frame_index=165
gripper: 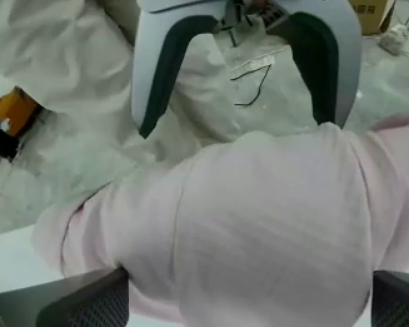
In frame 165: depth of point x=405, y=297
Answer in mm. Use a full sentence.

Seen from the camera, point x=405, y=297 lies at a depth of 28 millimetres.

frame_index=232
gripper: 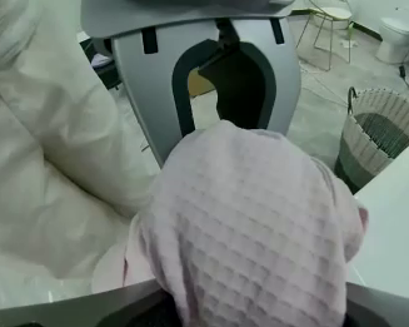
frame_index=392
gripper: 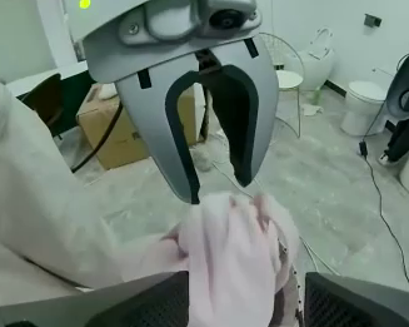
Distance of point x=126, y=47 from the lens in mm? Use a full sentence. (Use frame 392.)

The photo places point x=126, y=47 at a depth of 107 millimetres.

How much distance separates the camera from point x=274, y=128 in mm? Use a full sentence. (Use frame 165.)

The distance from the camera to point x=274, y=128 comes out to 823 millimetres.

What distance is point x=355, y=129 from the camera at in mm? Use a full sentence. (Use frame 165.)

Relative to the camera, point x=355, y=129 sits at a depth of 645 millimetres.

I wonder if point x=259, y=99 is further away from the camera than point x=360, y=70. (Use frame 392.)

no

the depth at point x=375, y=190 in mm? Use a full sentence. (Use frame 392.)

The distance from the camera to point x=375, y=190 comes out to 1013 millimetres.

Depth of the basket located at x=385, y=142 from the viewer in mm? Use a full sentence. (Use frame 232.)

In camera coordinates, the basket located at x=385, y=142 has a depth of 688 millimetres.

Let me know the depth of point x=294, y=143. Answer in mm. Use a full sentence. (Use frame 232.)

Relative to the camera, point x=294, y=143 sits at a depth of 1027 millimetres.

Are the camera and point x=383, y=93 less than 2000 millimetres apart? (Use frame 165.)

yes

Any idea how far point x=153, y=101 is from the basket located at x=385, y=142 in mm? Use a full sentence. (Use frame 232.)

The segment joining point x=153, y=101 and the basket located at x=385, y=142 has a length of 1113 millimetres.

